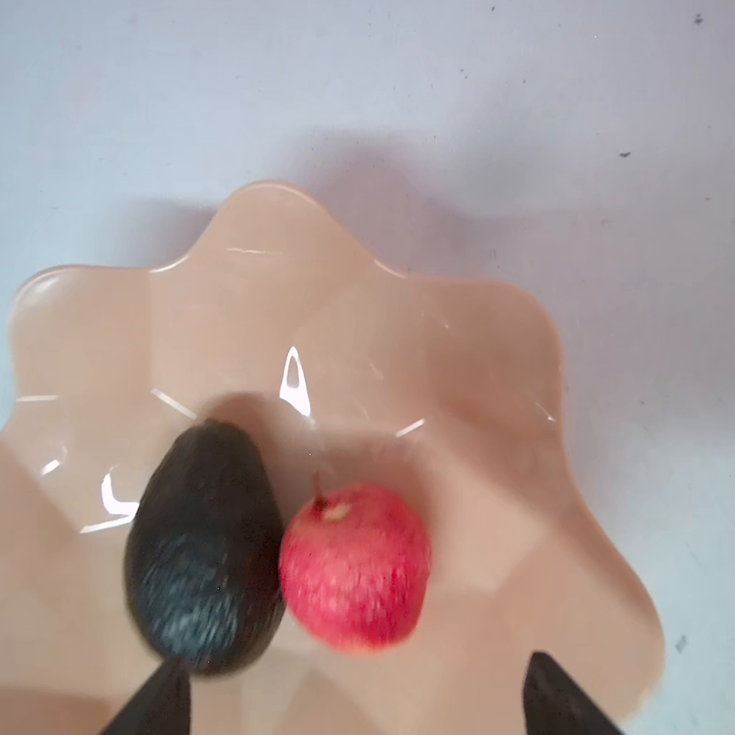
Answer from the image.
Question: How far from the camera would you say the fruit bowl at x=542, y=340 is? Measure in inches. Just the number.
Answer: 5.6

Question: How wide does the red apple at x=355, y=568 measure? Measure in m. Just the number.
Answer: 0.053

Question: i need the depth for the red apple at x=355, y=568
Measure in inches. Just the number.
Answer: 6.2

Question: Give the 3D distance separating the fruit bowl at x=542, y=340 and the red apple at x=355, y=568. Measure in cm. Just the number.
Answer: 9.0

